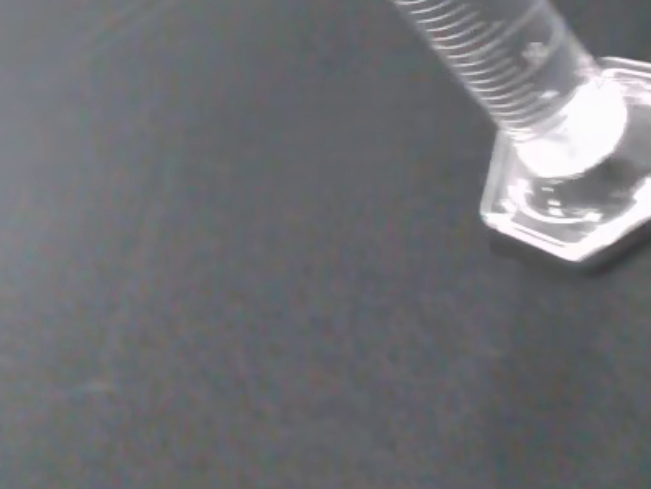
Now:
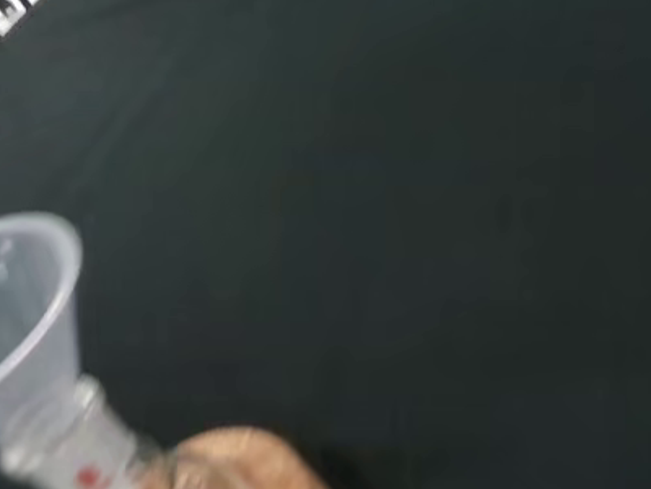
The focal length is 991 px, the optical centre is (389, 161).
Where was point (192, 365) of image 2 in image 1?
out of view
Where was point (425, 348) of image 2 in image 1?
out of view
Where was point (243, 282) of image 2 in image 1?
out of view
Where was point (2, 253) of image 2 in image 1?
out of view
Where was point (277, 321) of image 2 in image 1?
out of view
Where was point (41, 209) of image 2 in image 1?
out of view
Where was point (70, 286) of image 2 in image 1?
out of view
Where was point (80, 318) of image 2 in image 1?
out of view
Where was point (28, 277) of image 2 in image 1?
out of view
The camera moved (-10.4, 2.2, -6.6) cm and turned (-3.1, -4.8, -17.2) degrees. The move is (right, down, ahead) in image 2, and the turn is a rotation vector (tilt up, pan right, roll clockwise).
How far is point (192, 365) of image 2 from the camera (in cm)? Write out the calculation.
In image 1: out of view, so can't triangulate
Depth ≈ 38.2 cm
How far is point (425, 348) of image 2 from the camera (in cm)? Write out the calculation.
In image 1: out of view, so can't triangulate
Depth ≈ 33.5 cm
